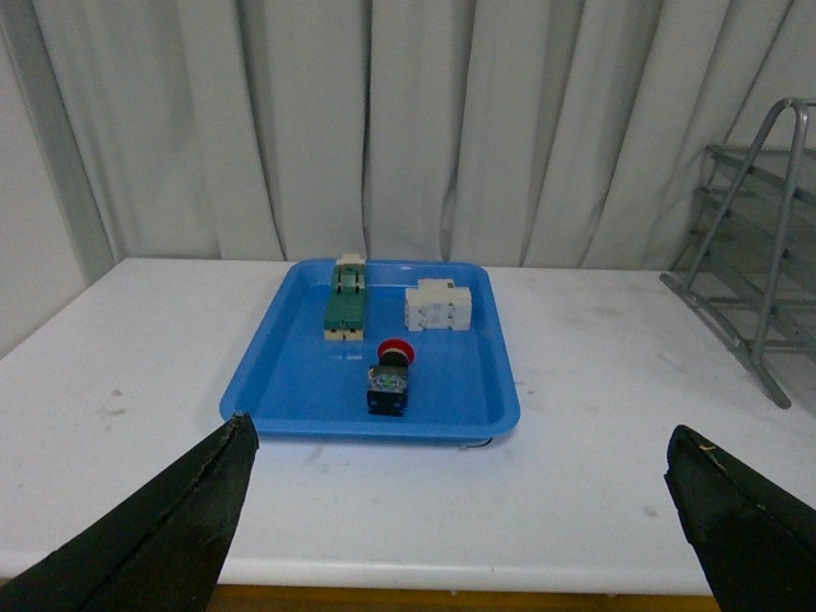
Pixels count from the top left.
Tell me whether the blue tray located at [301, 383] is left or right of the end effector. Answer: Left.
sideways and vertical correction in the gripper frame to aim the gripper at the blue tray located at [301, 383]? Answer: Shift 4.5 inches left and 9.7 inches down.
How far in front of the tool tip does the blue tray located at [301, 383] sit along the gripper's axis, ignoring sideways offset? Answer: About 13.0 inches, forward only.
